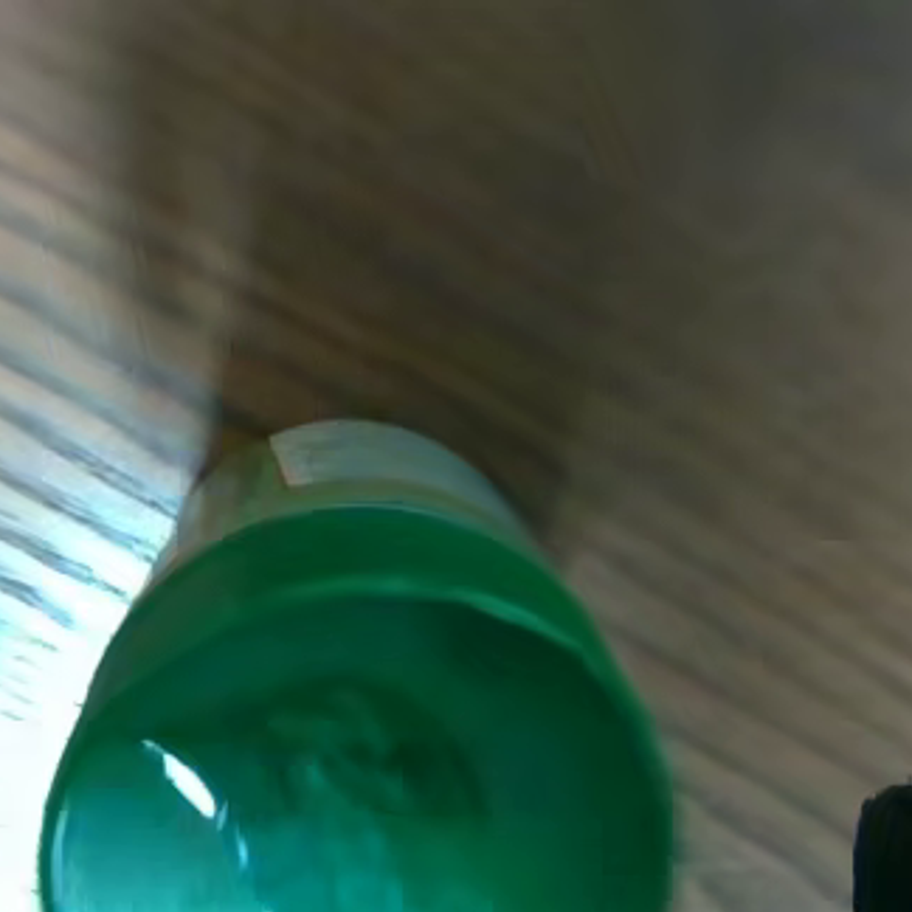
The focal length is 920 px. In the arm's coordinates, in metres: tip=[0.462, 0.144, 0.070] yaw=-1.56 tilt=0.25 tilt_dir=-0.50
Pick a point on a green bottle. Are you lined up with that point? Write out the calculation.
Green bottle: pixel (358, 775)
Going straight down, the gripper lands at: (399, 832)
Offset right in the image ≈ -0.005 m
Offset up in the image ≈ 0.008 m
Image right, in the arm's axes = (cos(yaw), sin(yaw)) = (cos(-1.56), sin(-1.56)) = (0.011, -1.000)
Image up, in the arm's axes = (-sin(yaw), cos(yaw)) = (1.000, 0.011)
Move = offset right * image right + offset up * image up = -0.005 * (0.011, -1.000) + 0.008 * (1.000, 0.011) = (0.008, 0.005) m
Goal = tip + move = (0.462, 0.144) + (0.008, 0.005) = (0.470, 0.149) m
Distance to move = sqrt(0.008^2 + 0.005^2) = 0.009 m
Lined up (within 0.02 m)? 0.009 < 0.02, so yes
